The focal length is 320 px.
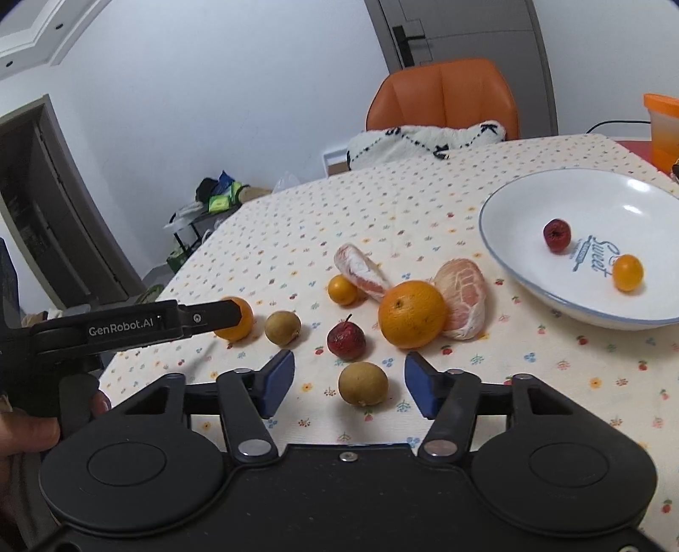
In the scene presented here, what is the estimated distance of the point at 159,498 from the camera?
0.036 metres

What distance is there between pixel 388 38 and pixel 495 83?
0.923 metres

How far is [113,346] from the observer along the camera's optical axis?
0.388 ft

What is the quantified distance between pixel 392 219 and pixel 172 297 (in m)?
0.298

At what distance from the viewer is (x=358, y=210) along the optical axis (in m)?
0.395

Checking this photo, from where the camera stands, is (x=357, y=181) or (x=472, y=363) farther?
(x=357, y=181)

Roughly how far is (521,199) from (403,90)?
0.799m

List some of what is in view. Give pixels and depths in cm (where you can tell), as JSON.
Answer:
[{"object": "wide white ceramic plate", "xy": [531, 272]}, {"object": "brown longan", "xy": [363, 383], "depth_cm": 16.4}]

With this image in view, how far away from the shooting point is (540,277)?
198 millimetres

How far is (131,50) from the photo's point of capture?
4.312 feet

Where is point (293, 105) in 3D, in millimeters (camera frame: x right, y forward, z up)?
(-312, 1555, 974)

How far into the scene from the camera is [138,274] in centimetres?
240.2

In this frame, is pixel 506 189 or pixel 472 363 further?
pixel 506 189

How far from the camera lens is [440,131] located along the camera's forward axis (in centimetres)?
78.5

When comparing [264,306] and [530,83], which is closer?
[264,306]

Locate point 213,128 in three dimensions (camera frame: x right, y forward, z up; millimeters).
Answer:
(-843, 1676, 947)

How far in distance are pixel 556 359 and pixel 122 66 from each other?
2600 mm

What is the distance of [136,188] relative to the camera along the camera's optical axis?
200.4 centimetres
